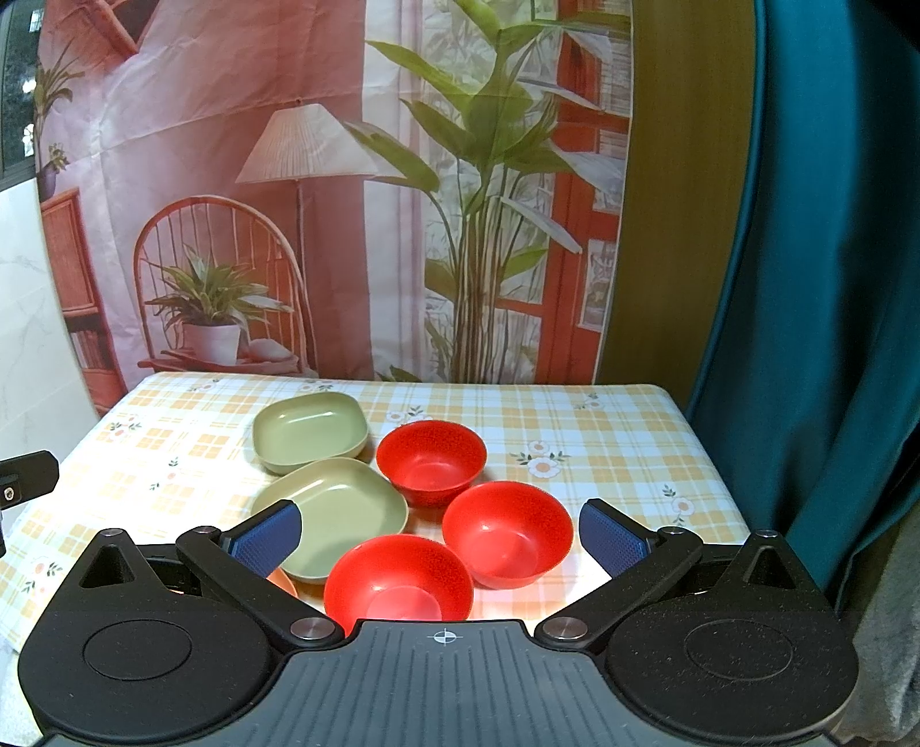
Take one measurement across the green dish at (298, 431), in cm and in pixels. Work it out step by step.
True size: about 15.4 cm
Opposite edges: (253, 445), (364, 416)
Size in the image = sqrt((364 - 253)^2 + (445 - 416)^2) = 115 px
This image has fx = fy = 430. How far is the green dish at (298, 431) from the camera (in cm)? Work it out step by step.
Distance = focal length * true size / size in the image = 430 * 15.4 / 115 = 57.6 cm
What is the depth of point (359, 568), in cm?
35.3
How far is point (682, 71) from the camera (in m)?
0.451
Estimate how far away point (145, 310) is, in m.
0.759
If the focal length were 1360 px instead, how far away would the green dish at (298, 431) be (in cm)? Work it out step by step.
Distance = focal length * true size / size in the image = 1360 * 15.4 / 115 = 182.1 cm
